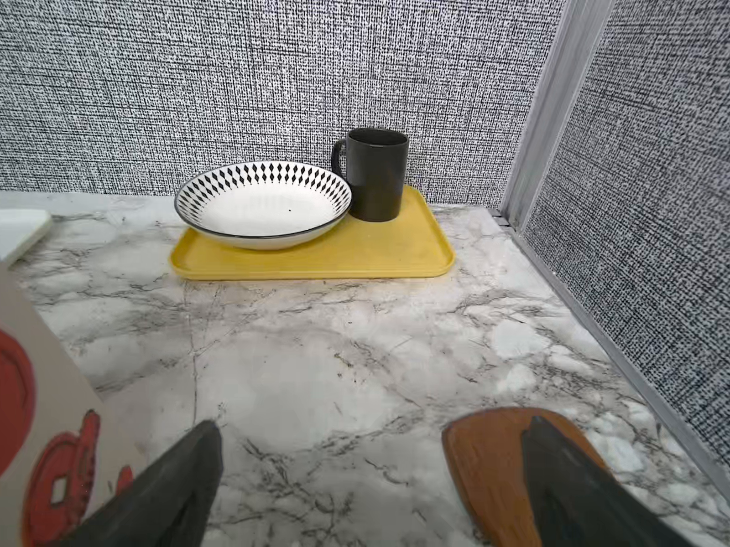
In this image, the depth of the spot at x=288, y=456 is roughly 19.3 centimeters.
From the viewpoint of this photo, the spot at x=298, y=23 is 38.9 centimeters away.
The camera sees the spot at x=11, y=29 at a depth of 37.2 centimeters.
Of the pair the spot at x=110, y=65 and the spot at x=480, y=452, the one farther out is the spot at x=110, y=65.
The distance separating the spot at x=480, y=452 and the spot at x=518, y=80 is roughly 47.3 centimeters.
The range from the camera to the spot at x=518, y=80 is 44.2 centimeters.
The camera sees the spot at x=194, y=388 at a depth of 22.5 centimeters.
